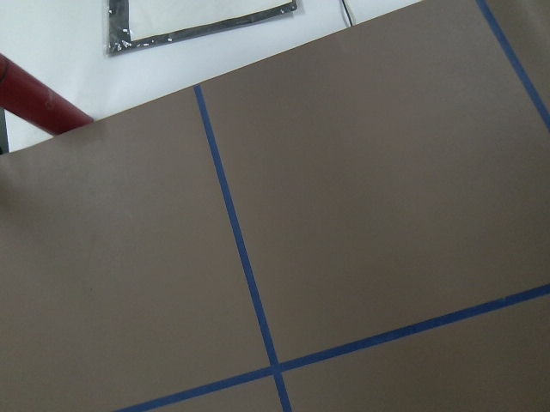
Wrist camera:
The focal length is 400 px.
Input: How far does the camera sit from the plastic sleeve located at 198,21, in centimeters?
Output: 69.3 cm
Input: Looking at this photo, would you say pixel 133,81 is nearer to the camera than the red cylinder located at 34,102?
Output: no
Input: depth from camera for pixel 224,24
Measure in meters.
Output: 0.684 m
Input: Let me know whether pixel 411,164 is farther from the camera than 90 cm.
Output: no
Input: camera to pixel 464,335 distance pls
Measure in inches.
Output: 17.3 in
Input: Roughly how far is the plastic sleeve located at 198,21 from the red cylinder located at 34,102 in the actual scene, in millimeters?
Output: 309 mm
